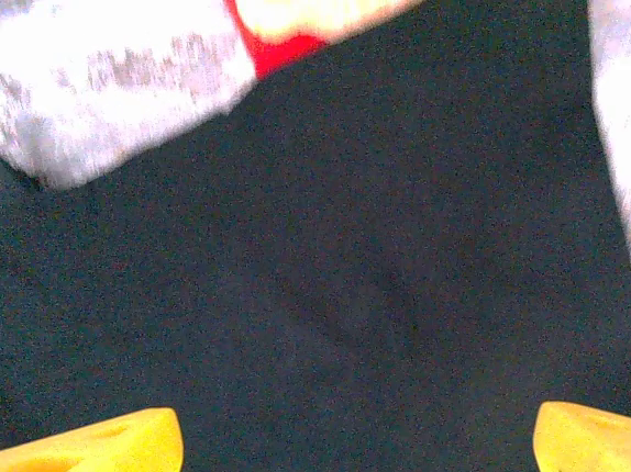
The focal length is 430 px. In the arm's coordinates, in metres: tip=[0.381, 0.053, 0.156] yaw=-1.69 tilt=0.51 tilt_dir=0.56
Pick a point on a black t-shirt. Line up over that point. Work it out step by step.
Black t-shirt: pixel (385, 276)
Going straight down, the gripper lands at: (445, 317)
Gap right in the image ≈ -0.032 m
Gap up in the image ≈ 0.021 m
Image right, in the arm's axes = (cos(yaw), sin(yaw)) = (cos(-1.69), sin(-1.69)) = (-0.119, -0.993)
Image up, in the arm's axes = (-sin(yaw), cos(yaw)) = (0.993, -0.119)
Move = gap right × image right + gap up × image up = -0.032 × (-0.119, -0.993) + 0.021 × (0.993, -0.119) = (0.025, 0.029) m
New position = tip + move = (0.381, 0.053) + (0.025, 0.029) = (0.406, 0.082) m
Length of the move = √(0.025² + 0.029²) = 0.038 m
Lined up to begin with (within 0.02 m)? 0.038 ≥ 0.02, so no
